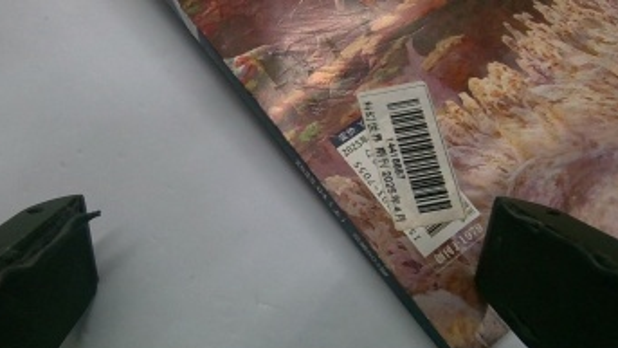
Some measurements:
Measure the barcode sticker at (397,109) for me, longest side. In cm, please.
Roughly 3.8 centimetres at its longest.
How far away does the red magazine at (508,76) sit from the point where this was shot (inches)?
Close to 4.3 inches.
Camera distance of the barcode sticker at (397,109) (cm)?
10.4 centimetres from the camera.
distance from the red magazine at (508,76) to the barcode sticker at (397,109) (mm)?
It comes to 37 millimetres.
